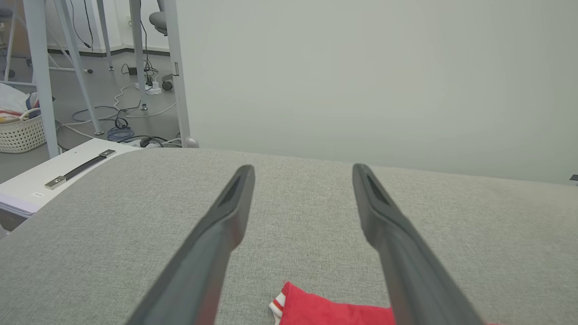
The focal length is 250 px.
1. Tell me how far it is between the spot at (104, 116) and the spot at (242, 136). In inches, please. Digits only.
44.4
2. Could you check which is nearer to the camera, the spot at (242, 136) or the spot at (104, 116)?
spot at (242, 136)
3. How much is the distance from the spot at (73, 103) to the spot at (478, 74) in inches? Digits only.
79.5
